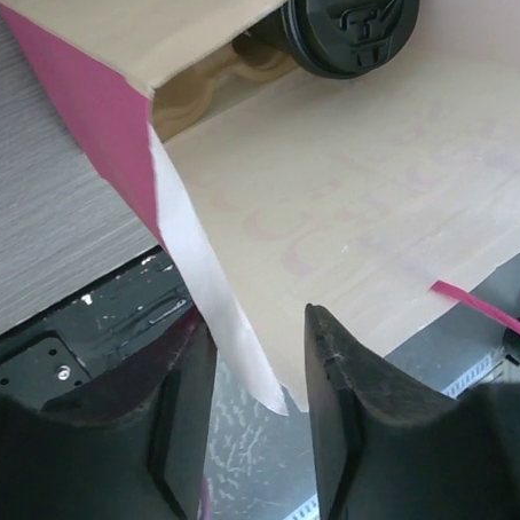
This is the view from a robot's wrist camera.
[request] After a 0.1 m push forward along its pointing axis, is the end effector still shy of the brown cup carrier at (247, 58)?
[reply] Yes.
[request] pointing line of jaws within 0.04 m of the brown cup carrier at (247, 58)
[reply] No.
